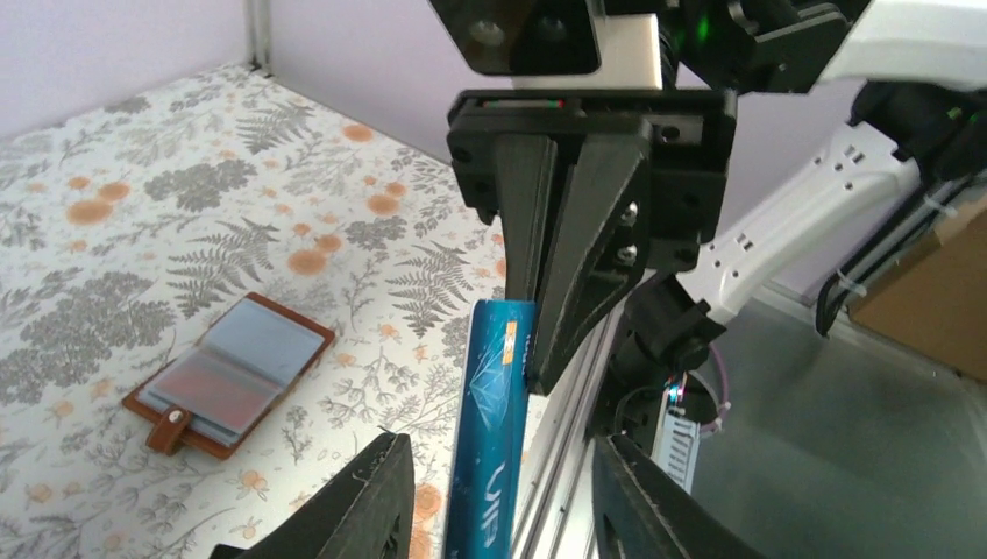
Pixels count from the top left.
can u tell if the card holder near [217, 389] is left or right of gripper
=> left
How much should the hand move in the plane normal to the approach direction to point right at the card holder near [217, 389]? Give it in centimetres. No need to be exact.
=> 25 cm left, 20 cm down
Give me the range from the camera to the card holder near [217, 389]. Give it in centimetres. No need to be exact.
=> roughly 44 cm
